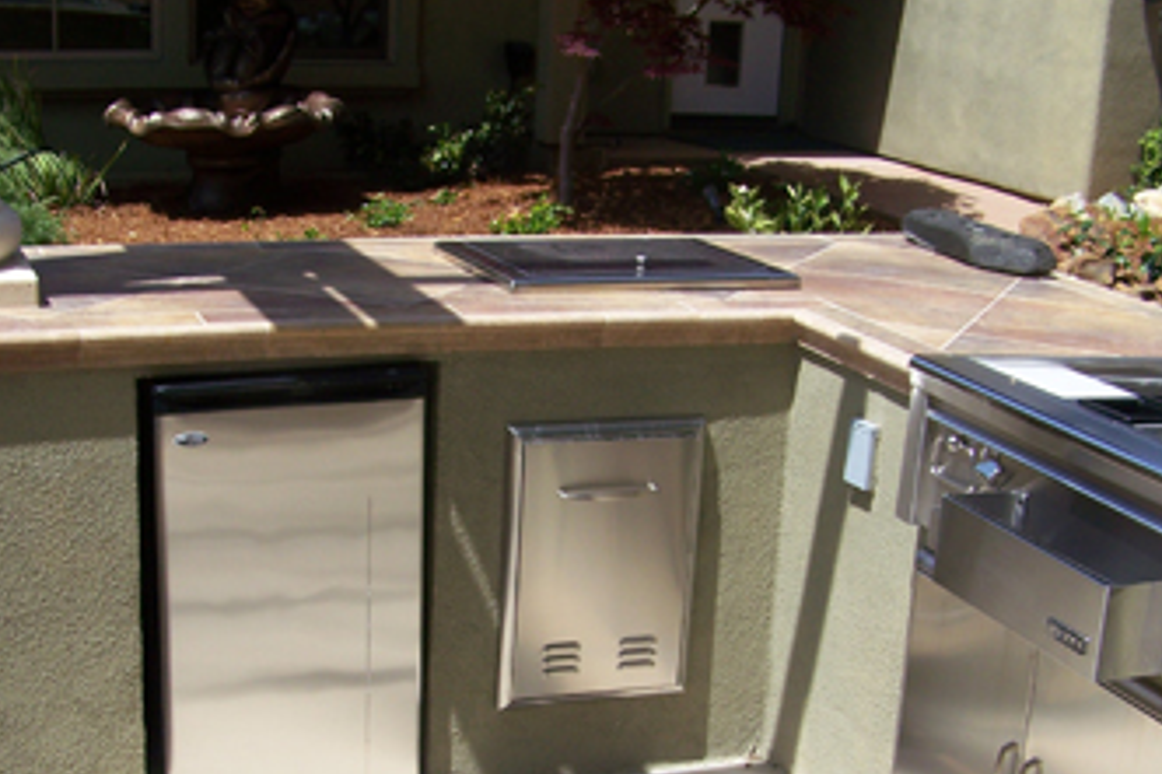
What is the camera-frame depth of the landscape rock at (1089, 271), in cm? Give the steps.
Edges: (1062, 264), (1116, 279)
Actual size parallel to the image plane ~ 25.0 cm
Apparent size = sqrt((1116 - 1062)**2 + (279 - 264)**2) = 56 px
Focal length ~ 1630 px
Depth = focal length * actual size / apparent size = 1630 * 25.0 / 56 = 727.7 cm
